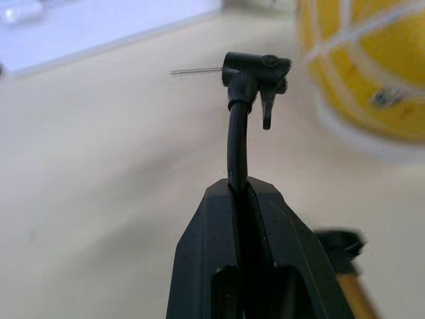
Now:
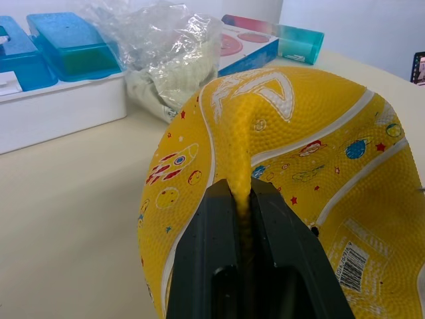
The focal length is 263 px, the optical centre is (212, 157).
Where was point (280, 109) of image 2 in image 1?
out of view
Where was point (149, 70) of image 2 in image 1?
out of view
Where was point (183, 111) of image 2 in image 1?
out of view
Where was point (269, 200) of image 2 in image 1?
on the gripper
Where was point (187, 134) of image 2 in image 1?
out of view
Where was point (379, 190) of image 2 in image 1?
out of view
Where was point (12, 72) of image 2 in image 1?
out of view
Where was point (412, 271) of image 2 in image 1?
out of view
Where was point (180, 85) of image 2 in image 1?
out of view
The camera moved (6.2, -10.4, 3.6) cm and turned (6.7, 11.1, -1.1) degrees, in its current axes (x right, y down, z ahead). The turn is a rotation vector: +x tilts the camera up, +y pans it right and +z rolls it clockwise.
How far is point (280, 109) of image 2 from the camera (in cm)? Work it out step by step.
In image 1: out of view, so can't triangulate
Estimated depth ~ 10.4 cm
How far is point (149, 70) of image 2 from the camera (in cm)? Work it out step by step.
In image 1: out of view, so can't triangulate
Estimated depth ~ 30.1 cm
